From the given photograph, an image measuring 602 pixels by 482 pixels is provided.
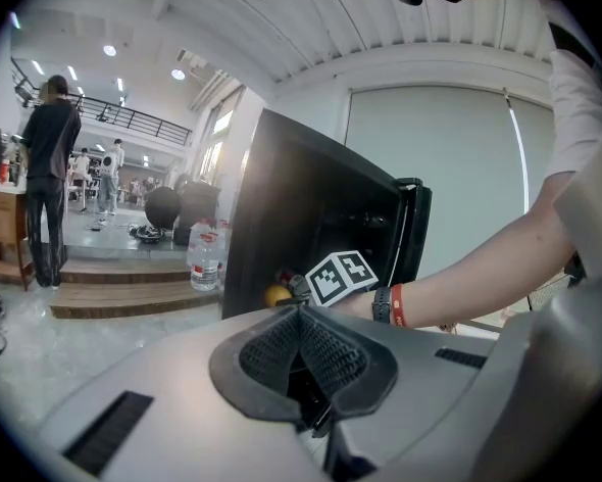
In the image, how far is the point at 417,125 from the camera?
106.6cm

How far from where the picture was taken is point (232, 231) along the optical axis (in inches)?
7.33

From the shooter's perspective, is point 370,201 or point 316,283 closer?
point 316,283

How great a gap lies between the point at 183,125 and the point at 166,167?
1.776 meters

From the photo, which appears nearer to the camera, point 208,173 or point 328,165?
point 328,165

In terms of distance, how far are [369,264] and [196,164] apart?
5.777 meters

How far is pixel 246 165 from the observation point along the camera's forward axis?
178 mm

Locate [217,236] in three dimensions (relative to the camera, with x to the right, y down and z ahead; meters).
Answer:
(-0.838, -0.040, 1.442)

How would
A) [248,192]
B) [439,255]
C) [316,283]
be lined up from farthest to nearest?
[439,255] > [316,283] > [248,192]

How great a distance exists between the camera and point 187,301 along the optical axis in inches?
45.26

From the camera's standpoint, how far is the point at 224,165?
102.62 inches

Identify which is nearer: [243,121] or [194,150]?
[243,121]

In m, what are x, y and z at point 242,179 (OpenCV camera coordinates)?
(-0.074, -0.078, 0.178)

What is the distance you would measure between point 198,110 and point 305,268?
7.164m

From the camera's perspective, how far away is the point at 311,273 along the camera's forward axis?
241 mm

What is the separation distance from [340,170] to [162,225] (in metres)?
2.282

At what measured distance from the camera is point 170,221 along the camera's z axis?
1.707 meters

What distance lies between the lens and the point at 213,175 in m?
3.342

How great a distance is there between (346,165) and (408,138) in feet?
5.107

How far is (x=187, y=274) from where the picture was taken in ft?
4.536

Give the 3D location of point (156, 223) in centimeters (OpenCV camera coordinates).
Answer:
(-177.3, -19.5, 147.2)

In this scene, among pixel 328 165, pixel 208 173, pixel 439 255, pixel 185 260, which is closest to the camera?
pixel 328 165

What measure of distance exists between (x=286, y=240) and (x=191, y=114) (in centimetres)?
696.5
